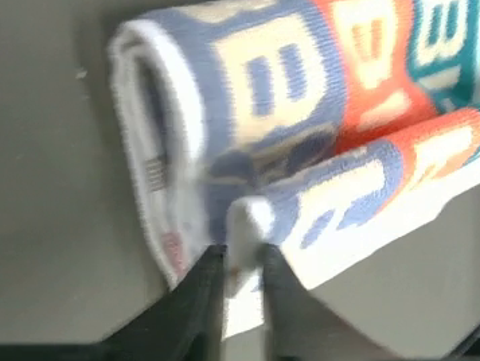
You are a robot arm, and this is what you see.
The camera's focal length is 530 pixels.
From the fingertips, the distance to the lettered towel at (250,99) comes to 5.1cm.
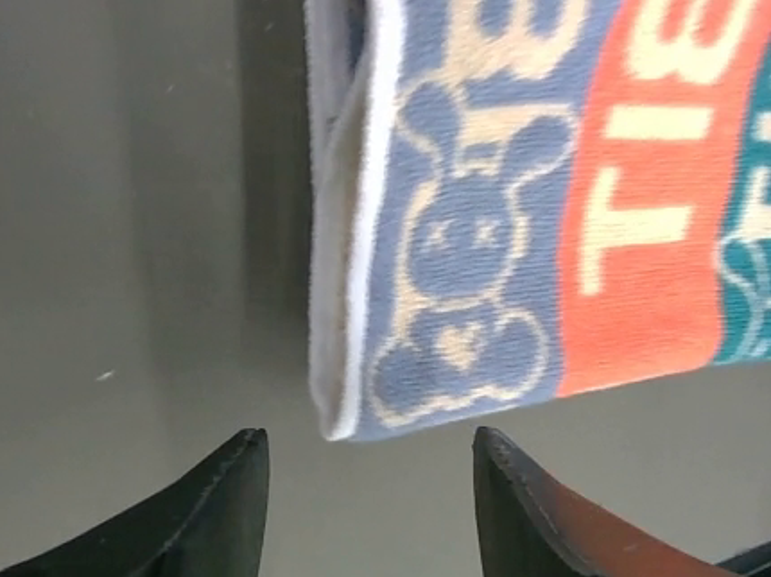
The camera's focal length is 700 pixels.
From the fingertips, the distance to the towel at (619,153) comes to 10.7cm.
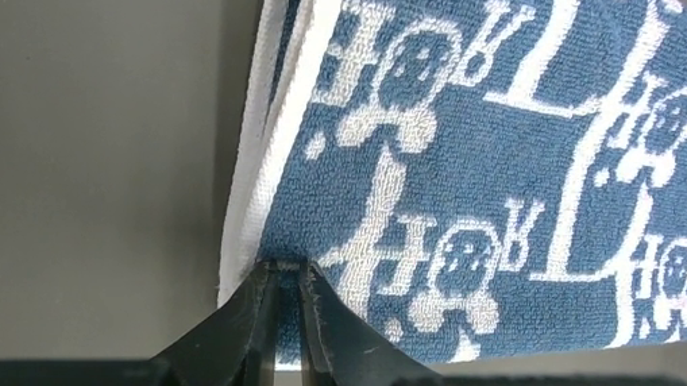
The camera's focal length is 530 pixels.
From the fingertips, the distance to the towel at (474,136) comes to 6.8cm.
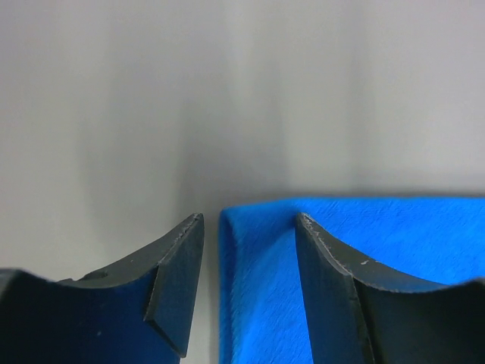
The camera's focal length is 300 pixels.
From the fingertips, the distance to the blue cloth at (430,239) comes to 12.0cm.
